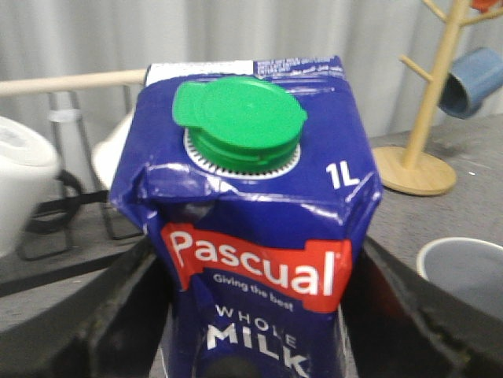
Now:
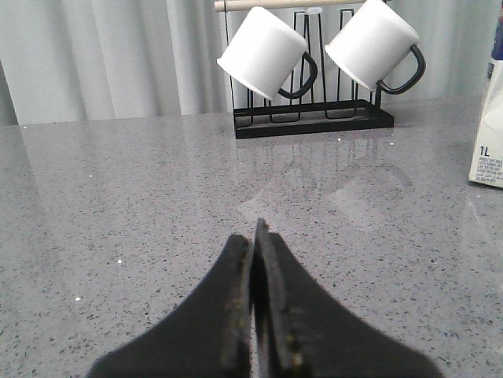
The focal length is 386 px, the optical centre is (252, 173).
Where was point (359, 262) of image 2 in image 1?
out of view
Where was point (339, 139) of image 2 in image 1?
hidden
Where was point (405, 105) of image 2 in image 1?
hidden
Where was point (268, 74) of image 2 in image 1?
out of view
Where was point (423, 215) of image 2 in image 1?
out of view
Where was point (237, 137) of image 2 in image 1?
out of view
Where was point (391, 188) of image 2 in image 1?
out of view
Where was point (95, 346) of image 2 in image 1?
out of view
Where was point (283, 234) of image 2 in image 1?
out of view
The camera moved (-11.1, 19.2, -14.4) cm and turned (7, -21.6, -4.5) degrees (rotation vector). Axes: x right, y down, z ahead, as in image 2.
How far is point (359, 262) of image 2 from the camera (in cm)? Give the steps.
Match in image 1: out of view, so can't triangulate
Depth by eye ≈ 26.7 cm
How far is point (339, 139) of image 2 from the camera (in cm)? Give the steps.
Match in image 1: hidden, so can't triangulate
Depth by eye ≈ 52.0 cm
